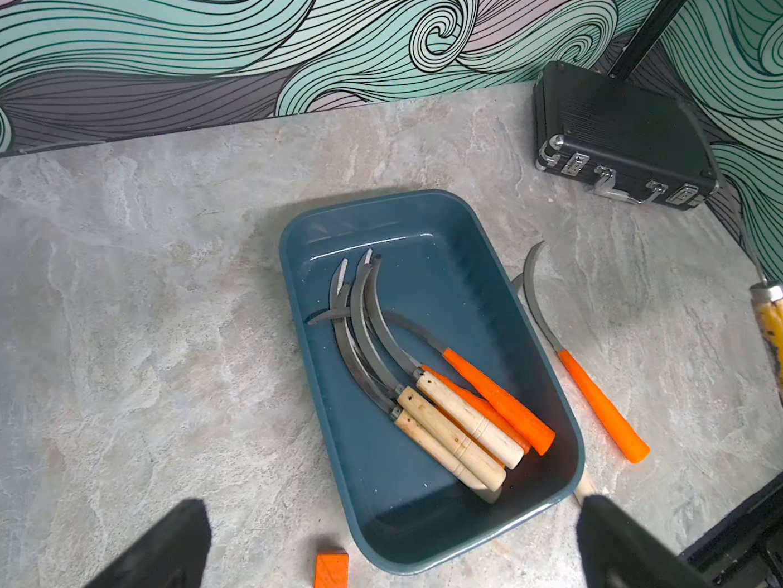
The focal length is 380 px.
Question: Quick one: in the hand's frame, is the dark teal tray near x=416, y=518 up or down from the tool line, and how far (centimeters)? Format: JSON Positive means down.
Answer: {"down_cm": 27.7}

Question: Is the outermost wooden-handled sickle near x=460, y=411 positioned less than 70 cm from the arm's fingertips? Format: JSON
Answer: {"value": true}

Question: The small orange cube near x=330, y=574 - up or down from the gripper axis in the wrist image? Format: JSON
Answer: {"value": "down"}

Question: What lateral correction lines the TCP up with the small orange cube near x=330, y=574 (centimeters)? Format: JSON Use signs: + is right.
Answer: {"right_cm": -5.6}

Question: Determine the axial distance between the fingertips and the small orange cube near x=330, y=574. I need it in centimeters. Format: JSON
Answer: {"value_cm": 12.8}

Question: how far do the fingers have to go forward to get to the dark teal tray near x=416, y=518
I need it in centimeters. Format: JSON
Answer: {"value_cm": 18.3}

